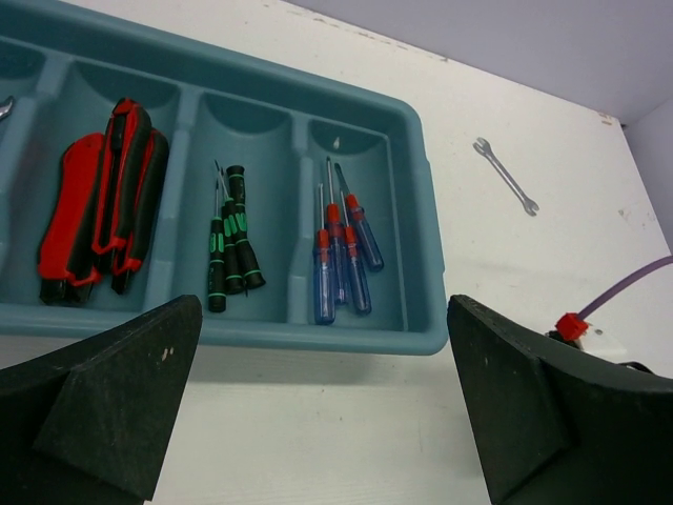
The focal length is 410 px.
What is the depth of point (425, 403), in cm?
44.3
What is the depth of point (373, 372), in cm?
43.4
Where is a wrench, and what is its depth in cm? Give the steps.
Pixel: (482, 146)
Opposite edges: (476, 139), (535, 212)
Apparent size = √((535 − 476)² + (212 − 139)²) = 94 px
True size ≈ 14.7 cm
Depth = focal length × true size / apparent size = 410 × 14.7 / 94 = 64.1 cm
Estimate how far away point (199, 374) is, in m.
0.371
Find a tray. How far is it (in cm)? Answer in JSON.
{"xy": [232, 107], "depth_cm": 44.9}
